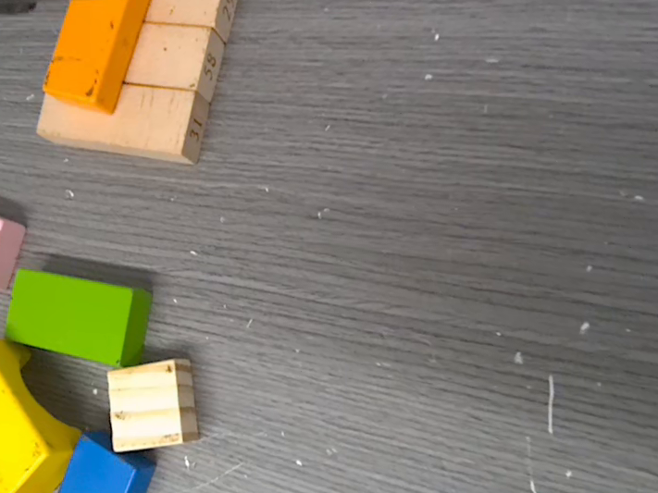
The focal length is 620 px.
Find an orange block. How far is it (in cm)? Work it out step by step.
Position in the image: (94, 38)
Endpoints: (65, 18), (137, 42)
Span in the image = sqrt((137 - 65)^2 + (42 - 18)^2) = 76 px
Real span ≈ 3.1 cm
Depth = focal length * real span / span in the image = 620 * 3.1 / 76 = 25.3 cm
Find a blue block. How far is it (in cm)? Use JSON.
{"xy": [103, 486], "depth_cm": 23.4}
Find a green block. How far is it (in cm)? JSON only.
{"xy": [79, 314], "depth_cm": 25.0}
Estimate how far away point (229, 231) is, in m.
0.246
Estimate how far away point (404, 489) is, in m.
0.208
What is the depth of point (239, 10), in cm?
25.8
